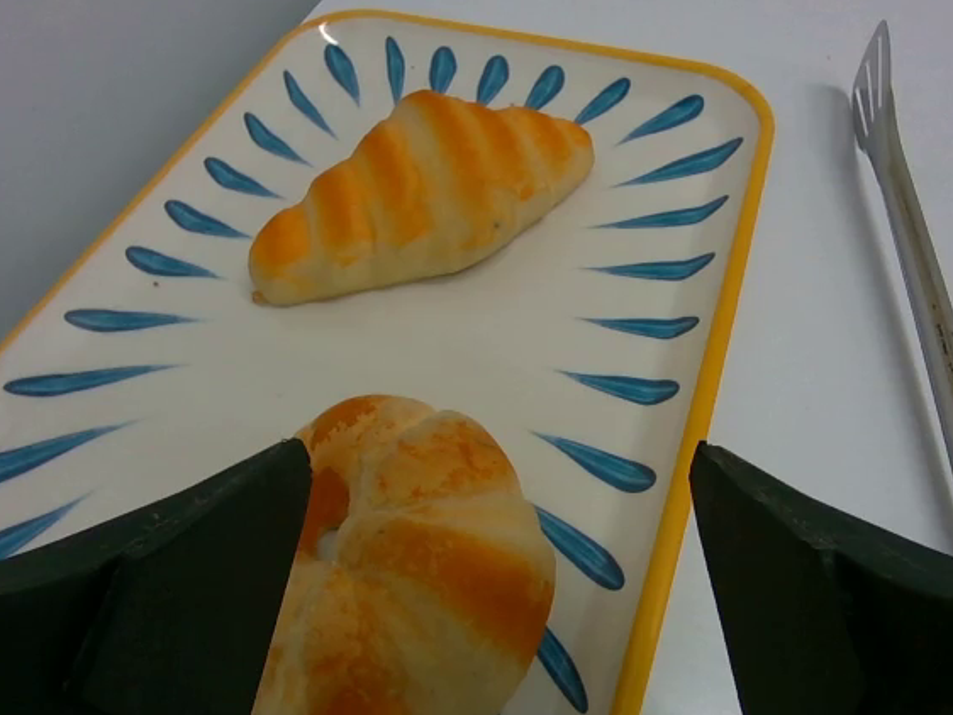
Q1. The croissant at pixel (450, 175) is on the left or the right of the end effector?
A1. Left

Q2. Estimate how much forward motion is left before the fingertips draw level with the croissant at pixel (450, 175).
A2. ~14.4 cm

